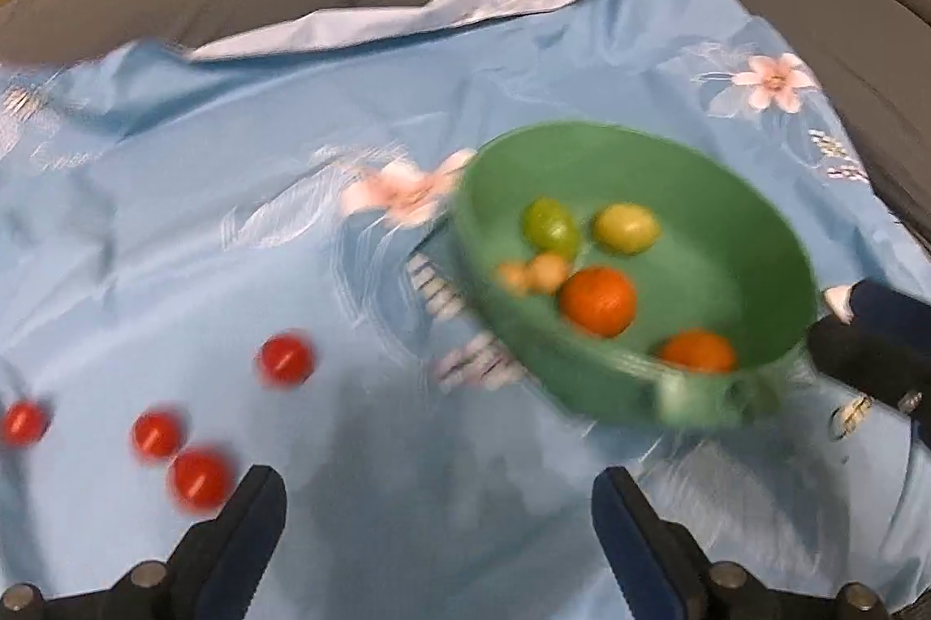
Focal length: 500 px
Input: Would it be wrong to deny that the green fruit @ x=549, y=226 is to the right of the dark red tomato @ x=287, y=361, from the camera's perspective?
1. yes
2. no
Output: 1.
Input: If a cursor that belongs on the dark red tomato @ x=287, y=361 sat on the green fruit @ x=549, y=226 instead, which way would it be off, right or left?
1. left
2. right
Output: 2.
Input: If the gripper ignored the item closer to the image's top edge, which of the dark red tomato @ x=287, y=361 or the green fruit @ x=549, y=226 would it pick?
1. the dark red tomato
2. the green fruit
Output: 1.
Input: Taking the top-left corner as the origin, which would have the maximum y pixel coordinate, the green fruit @ x=549, y=226 or the dark red tomato @ x=287, y=361?
1. the dark red tomato
2. the green fruit
Output: 1.
